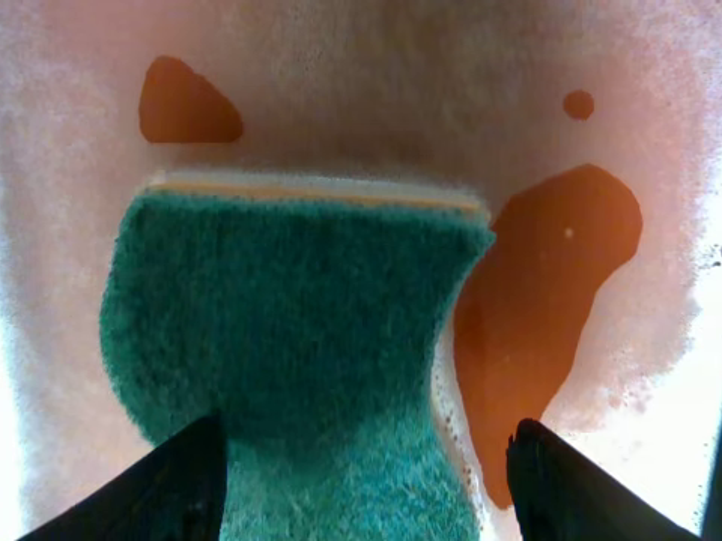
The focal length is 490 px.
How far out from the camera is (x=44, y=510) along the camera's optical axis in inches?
4.68

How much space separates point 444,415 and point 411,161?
5.7cm

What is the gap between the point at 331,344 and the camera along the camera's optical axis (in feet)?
0.296

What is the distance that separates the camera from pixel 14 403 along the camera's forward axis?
0.372ft

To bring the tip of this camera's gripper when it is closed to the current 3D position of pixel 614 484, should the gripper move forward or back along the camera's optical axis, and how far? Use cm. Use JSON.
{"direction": "back", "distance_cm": 2.9}

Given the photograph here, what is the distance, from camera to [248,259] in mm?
86

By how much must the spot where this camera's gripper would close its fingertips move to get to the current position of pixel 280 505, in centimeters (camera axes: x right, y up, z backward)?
(-1.7, -1.3, -0.3)

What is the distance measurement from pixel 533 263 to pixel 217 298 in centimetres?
6.7

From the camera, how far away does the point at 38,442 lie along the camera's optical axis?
0.379 ft

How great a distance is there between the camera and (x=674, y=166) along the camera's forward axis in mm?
104

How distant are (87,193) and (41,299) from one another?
0.088 feet

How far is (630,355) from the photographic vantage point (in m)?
0.112

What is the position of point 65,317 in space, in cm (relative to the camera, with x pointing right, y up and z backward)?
(-6.6, -1.1, -11.0)

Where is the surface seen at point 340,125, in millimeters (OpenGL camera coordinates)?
(-4, 31, -103)

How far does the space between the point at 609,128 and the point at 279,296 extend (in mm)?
78

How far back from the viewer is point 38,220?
0.347 ft

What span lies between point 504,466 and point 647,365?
4.1cm

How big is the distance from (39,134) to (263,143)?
47 mm

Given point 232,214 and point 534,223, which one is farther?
point 534,223

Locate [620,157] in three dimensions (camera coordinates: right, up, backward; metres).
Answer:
(0.056, 0.024, -0.104)

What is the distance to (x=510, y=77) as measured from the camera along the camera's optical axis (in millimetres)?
101

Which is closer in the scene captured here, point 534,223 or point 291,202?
point 291,202

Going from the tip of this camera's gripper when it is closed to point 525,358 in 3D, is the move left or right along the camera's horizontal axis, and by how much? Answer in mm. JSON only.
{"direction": "right", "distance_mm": 38}

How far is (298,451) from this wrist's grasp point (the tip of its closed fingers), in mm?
13
